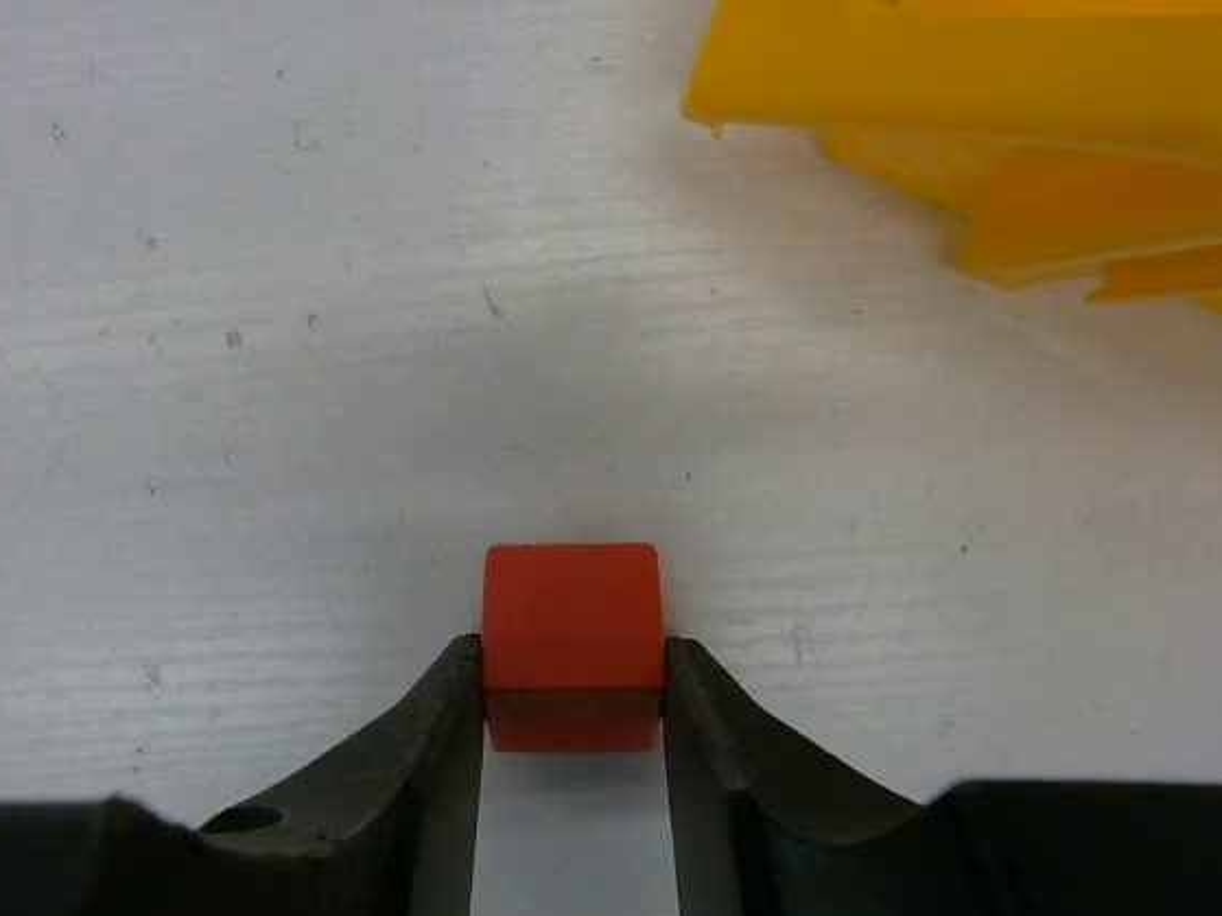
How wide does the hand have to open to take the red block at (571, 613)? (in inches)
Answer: 1.1 in
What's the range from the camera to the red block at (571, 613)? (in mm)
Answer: 139 mm
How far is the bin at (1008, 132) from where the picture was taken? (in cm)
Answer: 8.4 cm
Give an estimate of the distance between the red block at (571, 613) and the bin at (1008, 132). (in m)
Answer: 0.087 m
